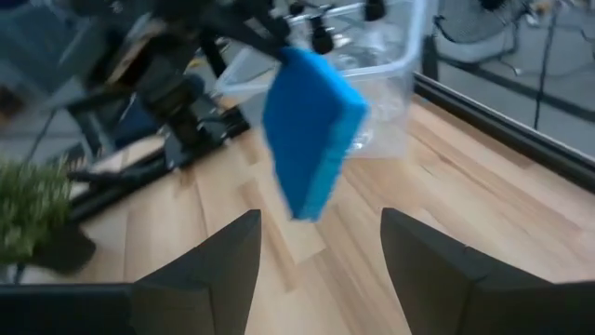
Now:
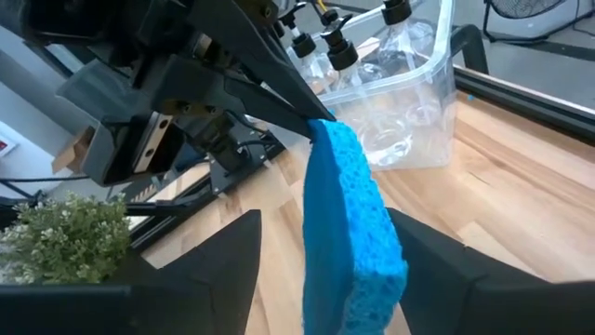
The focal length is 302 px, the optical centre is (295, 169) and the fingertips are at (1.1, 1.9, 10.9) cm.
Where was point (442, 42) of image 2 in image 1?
[413, 43]
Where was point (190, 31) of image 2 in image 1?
out of view
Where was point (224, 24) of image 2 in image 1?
out of view
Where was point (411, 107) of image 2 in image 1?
[375, 101]
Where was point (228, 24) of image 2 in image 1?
out of view
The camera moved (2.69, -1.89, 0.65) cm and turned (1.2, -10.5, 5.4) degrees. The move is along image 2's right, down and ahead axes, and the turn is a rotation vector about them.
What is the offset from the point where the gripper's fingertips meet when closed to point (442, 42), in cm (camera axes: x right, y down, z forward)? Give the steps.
In image 1: (413, 43)
Lens distortion: small
Corrected for the turn = (413, 43) rotated by (-1.2, 10.5, -5.4) degrees = (467, 25)
Disparity in x = 467 - 442 = 25 px
Pixels from centre = 467 - 295 = 172 px
Depth = (focal length * move right - pixels from centre * move ahead) / disparity = (302 * 2.69 - 172 * 0.65) / 25 = (812.38 - 111.8) / 25 = 700.58 / 25 = 28.0 cm
Right of the camera ≈ 13.8 cm
Down from the camera ≈ -11.9 cm
From the fingertips = (right, down, depth) - fingertips = (13.8, -11.9, 28.0) - (1.1, 1.9, 10.9) = (12.7, -13.8, 17.1) cm
Would the fingertips close on that exact spot? no
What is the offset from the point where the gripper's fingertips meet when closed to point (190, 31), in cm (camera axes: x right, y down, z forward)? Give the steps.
In image 1: out of view, so can't triangulate
Depth by eye ≈ 14.2 cm
Right of the camera = (x - centre x) * depth / focal length = (190 - 295) * 14.2 / 302 = -4.9 cm
Down from the camera = (y - centre y) * depth / focal length = (31 - 169) * 14.2 / 302 = -6.5 cm
From the fingertips = (right, down, depth) - fingertips = (-4.9, -6.5, 14.2) - (1.1, 1.9, 10.9) = (-6.0, -8.4, 3.3) cm
Would the fingertips close on that exact spot? no
